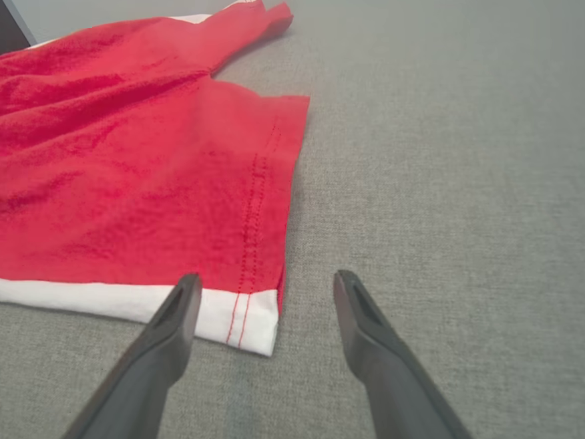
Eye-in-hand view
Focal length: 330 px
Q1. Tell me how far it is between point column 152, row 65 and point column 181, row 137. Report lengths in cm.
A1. 12.1

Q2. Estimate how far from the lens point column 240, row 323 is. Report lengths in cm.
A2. 12.2

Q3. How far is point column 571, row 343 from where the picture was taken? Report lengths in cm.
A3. 11.1

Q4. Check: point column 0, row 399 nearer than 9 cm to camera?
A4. nope

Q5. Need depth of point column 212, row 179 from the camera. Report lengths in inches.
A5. 6.0

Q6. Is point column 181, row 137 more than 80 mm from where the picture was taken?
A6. yep

